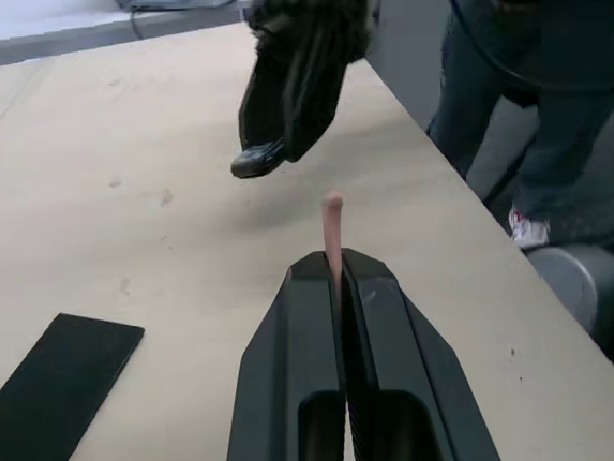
Q1. Tell me the distance from the camera to the surface at column 8, row 91.
A1. 0.499 m from the camera.

Q2. Based on this photo, what's the distance between the surface at column 387, row 198 and the surface at column 504, row 236?
A2. Looks like 0.073 m.

Q3. For this photo, is the surface at column 174, row 2 or the surface at column 90, row 412 closer to the camera?
A3. The surface at column 90, row 412 is nearer the lens.

